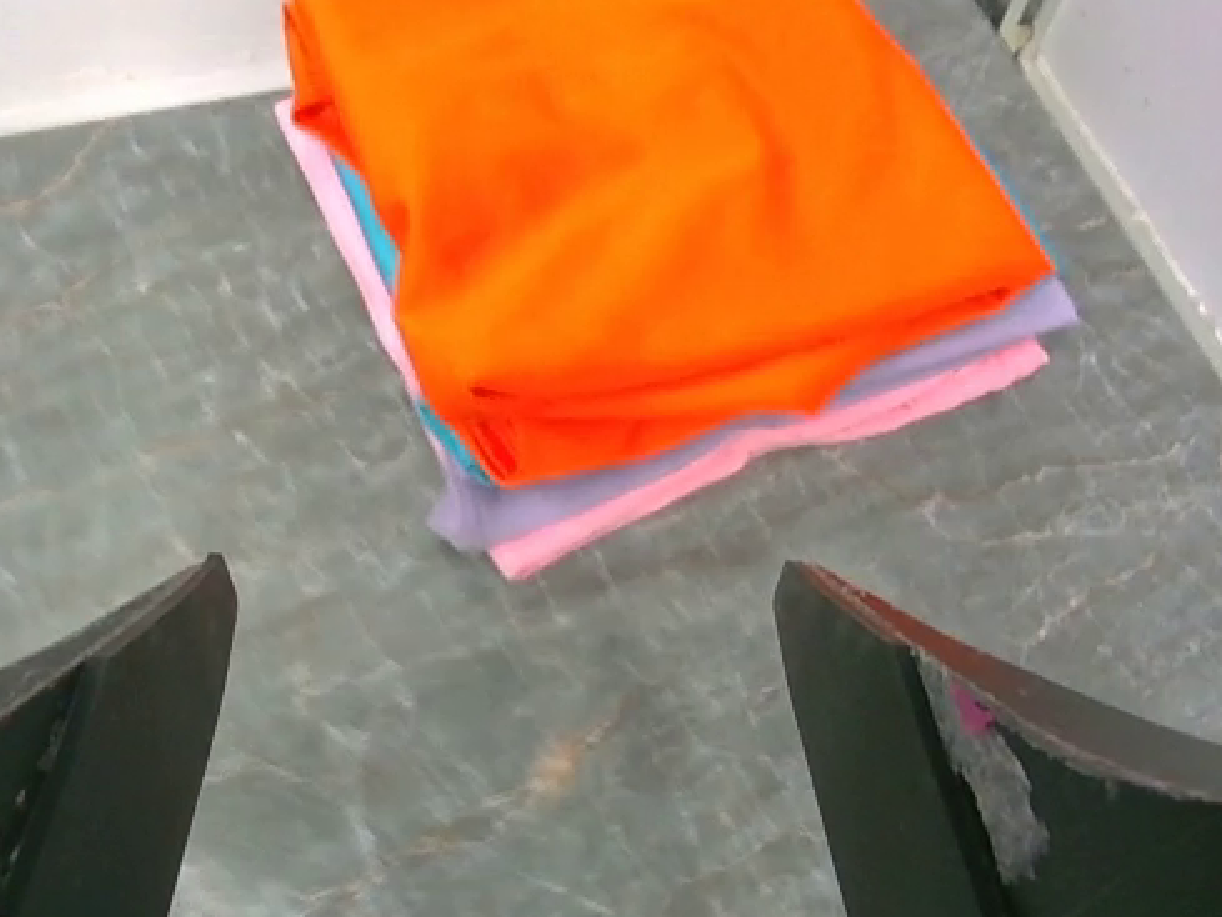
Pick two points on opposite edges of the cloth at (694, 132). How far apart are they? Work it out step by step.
Actual size ≈ 18.9 cm
Opposite edges: (401, 268), (891, 41)
Apparent size = √((891 − 401)² + (268 − 41)²) = 540 px
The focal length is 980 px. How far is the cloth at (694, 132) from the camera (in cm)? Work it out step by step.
Distance = focal length × actual size / apparent size = 980 × 18.9 / 540 = 34.3 cm
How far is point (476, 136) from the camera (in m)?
0.332
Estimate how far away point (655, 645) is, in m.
0.320
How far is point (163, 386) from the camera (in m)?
0.382
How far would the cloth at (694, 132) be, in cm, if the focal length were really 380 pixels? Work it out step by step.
Distance = focal length × actual size / apparent size = 380 × 18.9 / 540 = 13.3 cm
